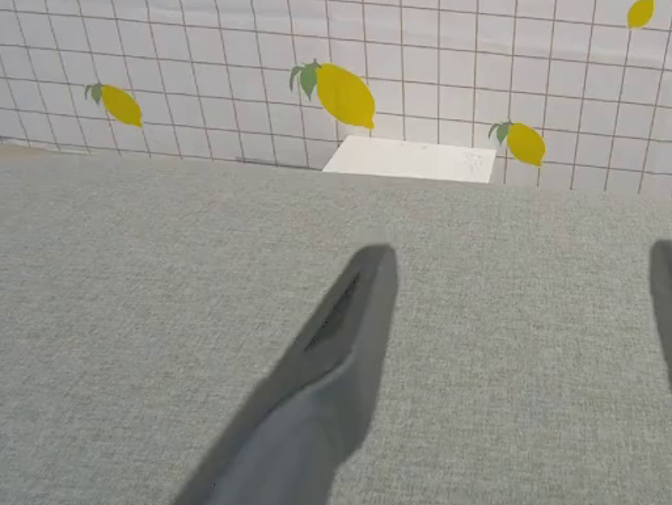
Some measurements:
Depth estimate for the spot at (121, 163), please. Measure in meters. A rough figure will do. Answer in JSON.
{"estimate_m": 0.45}

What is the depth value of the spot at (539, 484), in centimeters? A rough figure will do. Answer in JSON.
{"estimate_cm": 20}

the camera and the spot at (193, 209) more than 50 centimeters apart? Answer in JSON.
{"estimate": false}

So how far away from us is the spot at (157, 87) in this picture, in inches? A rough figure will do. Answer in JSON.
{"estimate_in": 39}

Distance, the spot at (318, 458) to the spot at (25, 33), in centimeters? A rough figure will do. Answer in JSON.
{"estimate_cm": 108}

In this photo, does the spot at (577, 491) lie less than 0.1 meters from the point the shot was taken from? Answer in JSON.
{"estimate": false}

